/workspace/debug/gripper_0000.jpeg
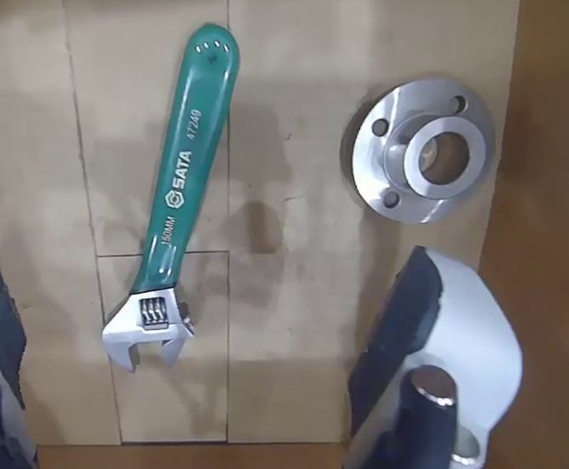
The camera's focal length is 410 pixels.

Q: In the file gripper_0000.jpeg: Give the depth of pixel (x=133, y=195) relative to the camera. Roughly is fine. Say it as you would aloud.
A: one hundred sixty-seven millimetres
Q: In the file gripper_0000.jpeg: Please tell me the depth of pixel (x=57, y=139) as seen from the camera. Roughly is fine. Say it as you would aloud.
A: one hundred fifty-five millimetres
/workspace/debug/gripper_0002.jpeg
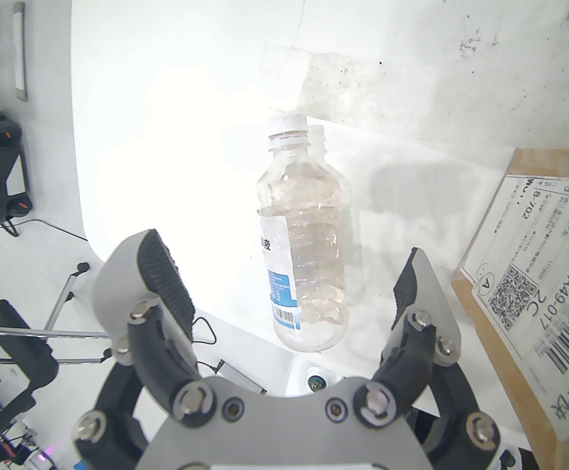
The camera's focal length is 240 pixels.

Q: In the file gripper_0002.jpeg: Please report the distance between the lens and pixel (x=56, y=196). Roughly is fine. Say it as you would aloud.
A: one thousand three hundred five millimetres
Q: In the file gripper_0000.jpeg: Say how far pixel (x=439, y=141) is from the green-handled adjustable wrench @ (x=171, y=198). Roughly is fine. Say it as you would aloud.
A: one hundred six millimetres
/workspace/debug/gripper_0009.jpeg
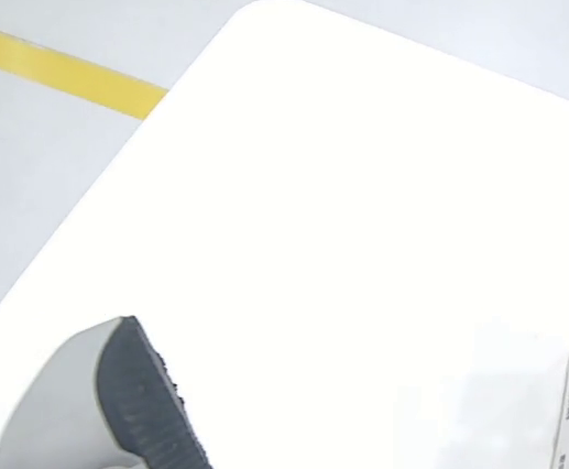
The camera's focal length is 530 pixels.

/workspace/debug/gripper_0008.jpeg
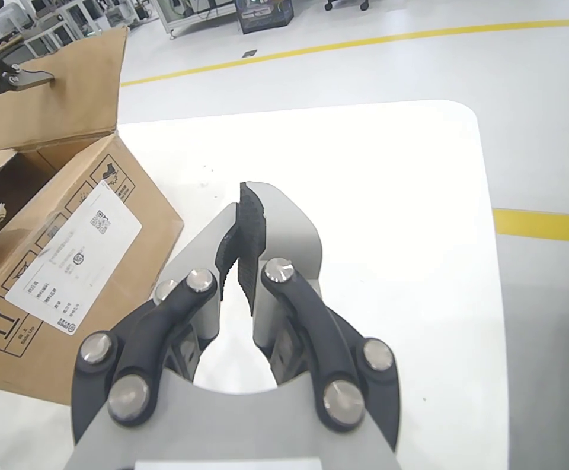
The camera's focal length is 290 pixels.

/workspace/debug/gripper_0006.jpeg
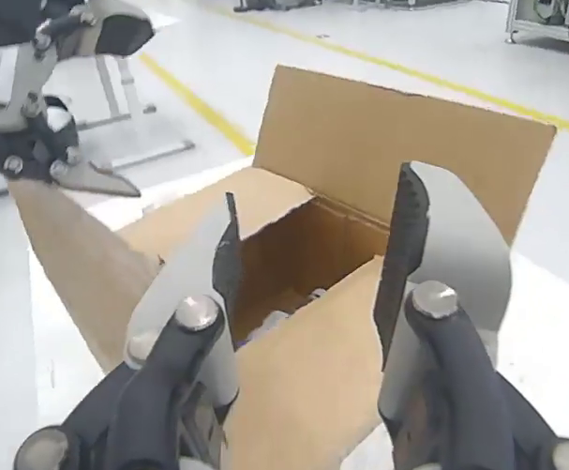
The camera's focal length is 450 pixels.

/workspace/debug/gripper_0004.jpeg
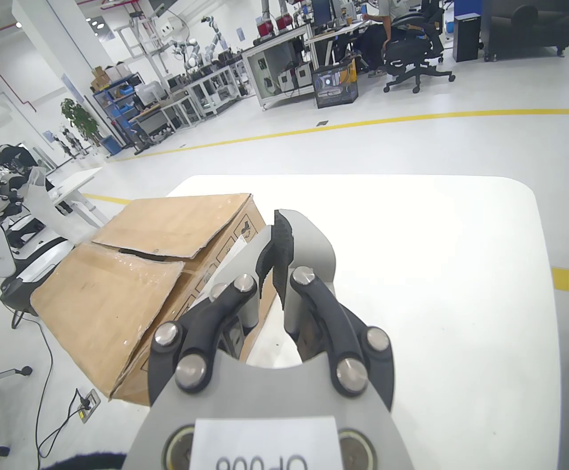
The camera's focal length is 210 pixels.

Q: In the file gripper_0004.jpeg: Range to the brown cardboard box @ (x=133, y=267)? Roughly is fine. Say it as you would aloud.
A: two hundred forty-eight millimetres
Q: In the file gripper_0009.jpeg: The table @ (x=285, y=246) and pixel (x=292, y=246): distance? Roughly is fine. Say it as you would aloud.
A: five millimetres
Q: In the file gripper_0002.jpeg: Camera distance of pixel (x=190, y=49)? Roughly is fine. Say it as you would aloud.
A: two hundred fifteen millimetres
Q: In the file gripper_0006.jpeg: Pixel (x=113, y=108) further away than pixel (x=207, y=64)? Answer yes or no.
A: no
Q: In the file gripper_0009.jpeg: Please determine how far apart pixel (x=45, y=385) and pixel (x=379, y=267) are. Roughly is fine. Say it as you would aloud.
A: three hundred five millimetres
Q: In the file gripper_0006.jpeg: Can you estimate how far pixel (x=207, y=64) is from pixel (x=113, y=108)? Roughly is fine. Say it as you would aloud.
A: one thousand one millimetres
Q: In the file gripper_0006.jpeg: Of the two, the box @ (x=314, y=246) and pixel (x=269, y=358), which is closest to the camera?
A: pixel (x=269, y=358)
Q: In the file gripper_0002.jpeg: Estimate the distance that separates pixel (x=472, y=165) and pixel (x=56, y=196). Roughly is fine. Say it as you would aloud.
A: one thousand eight hundred sixteen millimetres
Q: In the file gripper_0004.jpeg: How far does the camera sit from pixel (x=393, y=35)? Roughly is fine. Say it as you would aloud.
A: two thousand four hundred two millimetres
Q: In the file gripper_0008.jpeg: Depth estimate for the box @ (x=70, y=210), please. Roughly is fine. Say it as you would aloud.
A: two hundred eighteen millimetres
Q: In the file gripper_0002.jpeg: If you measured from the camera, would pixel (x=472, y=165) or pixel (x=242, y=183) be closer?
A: pixel (x=472, y=165)
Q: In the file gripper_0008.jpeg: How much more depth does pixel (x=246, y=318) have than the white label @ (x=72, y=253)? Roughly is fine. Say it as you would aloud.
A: seventy-six millimetres
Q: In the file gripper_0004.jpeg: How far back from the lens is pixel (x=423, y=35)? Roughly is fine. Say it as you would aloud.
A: two thousand twenty millimetres
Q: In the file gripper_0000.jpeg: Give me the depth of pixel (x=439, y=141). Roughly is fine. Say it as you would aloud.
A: one hundred sixty-nine millimetres
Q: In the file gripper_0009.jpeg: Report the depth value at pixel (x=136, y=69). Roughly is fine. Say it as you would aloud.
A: one thousand three hundred sixty-four millimetres
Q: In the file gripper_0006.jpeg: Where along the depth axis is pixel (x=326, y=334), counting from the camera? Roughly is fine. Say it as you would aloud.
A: three hundred nine millimetres
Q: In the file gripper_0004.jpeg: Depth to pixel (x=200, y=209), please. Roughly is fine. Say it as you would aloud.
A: two hundred ninety-seven millimetres
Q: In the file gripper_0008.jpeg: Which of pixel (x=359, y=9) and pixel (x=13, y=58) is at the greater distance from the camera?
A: pixel (x=13, y=58)
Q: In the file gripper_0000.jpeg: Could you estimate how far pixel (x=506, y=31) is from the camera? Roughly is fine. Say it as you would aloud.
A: one hundred seventy-three millimetres
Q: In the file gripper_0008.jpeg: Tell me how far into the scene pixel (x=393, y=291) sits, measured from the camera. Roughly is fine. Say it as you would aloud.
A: two hundred eighty-three millimetres
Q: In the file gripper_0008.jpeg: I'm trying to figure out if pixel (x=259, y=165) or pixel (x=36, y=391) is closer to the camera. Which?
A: pixel (x=36, y=391)
